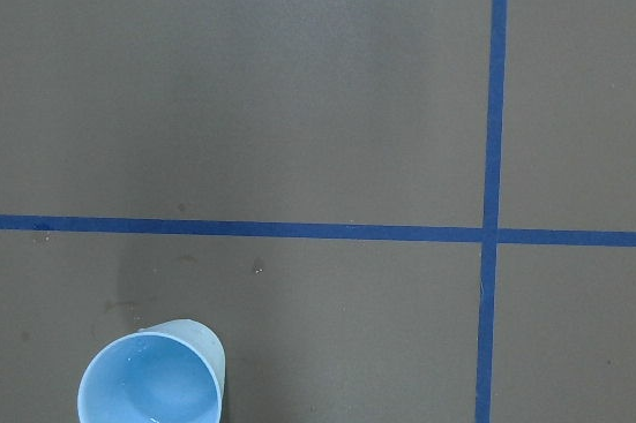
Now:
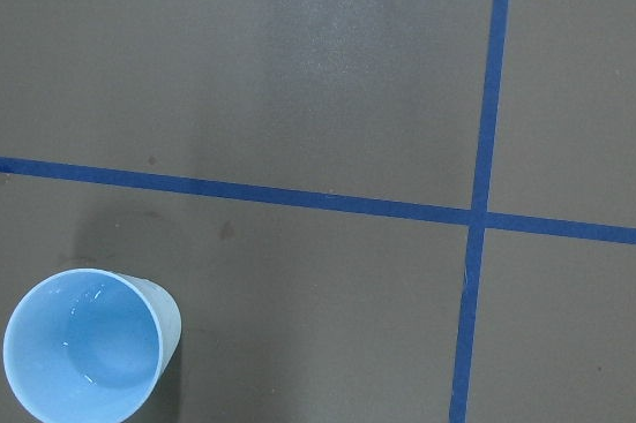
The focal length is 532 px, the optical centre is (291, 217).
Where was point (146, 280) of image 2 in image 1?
[189, 322]
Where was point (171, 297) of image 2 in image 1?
[214, 335]
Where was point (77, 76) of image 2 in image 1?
[102, 133]
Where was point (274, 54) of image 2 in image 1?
[286, 96]
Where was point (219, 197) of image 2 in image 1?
[248, 236]
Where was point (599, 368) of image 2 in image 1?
[609, 361]
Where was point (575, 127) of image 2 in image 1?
[576, 141]
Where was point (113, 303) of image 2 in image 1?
[161, 343]
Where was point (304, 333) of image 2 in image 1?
[337, 354]
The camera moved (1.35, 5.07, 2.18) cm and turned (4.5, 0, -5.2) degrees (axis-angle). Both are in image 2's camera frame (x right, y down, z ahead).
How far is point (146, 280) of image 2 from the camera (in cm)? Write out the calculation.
Same point in image 1: (189, 322)
Lens distortion: small
With the camera's turn undone = (189, 322) rotated by (-4.5, 0, 5.2) degrees = (176, 356)
Disparity in y = 356 − 280 = 76 px
Pixels from centre = 356 − 217 = 139 px
Depth = (focal length × move down − pixels from centre × move ahead) ÷ disparity = (532 × 5.07 − 139 × 2.18) ÷ 76 = (2697.24 − 303.02) ÷ 76 = 2394.22 ÷ 76 = 31.5 cm
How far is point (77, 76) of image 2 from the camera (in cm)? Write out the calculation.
Same point in image 1: (102, 133)
Lens distortion: small
With the camera's turn undone = (102, 133) rotated by (-4.5, 0, 5.2) degrees = (110, 159)
Disparity in y = 159 − 76 = 83 px
Pixels from centre = 159 − 217 = -58 px
Depth = (focal length × move down − pixels from centre × move ahead) ÷ disparity = (532 × 5.07 − (-58) × 2.18) ÷ 83 = (2697.24 − (-126.44)) ÷ 83 = 2823.68 ÷ 83 = 34.0 cm
